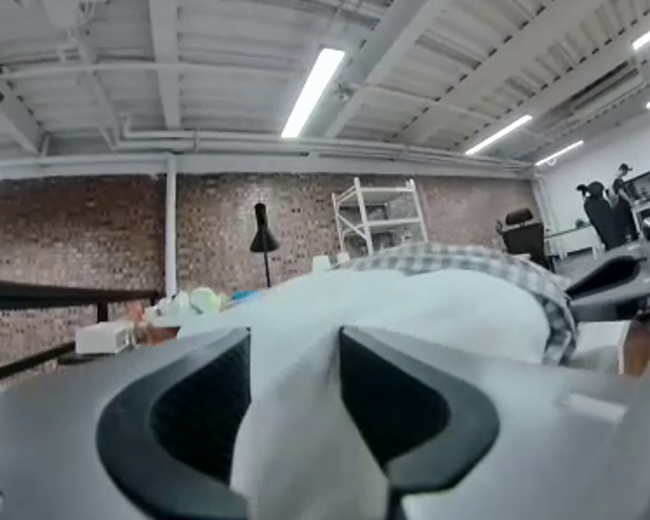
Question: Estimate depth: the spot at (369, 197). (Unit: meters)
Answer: 3.40 metres

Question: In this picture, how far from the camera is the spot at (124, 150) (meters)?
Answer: 2.42 metres

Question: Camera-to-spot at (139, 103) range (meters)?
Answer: 2.08 metres

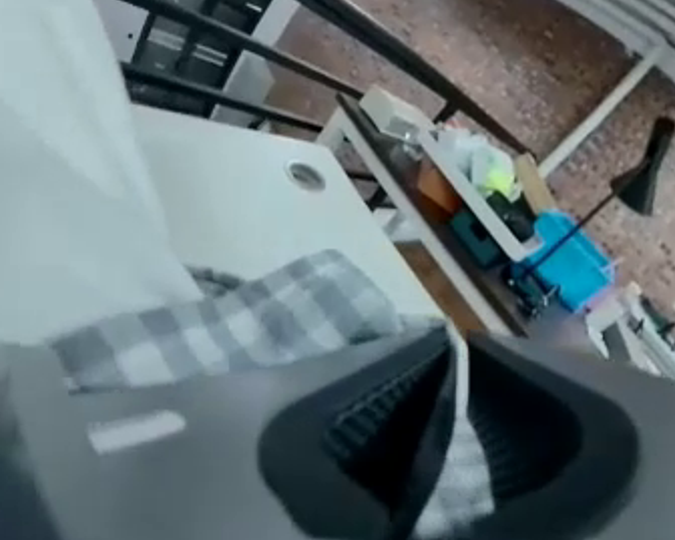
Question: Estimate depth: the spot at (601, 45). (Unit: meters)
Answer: 1.46 metres

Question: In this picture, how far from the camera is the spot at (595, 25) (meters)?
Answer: 1.44 metres

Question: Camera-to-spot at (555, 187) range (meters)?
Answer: 2.08 metres

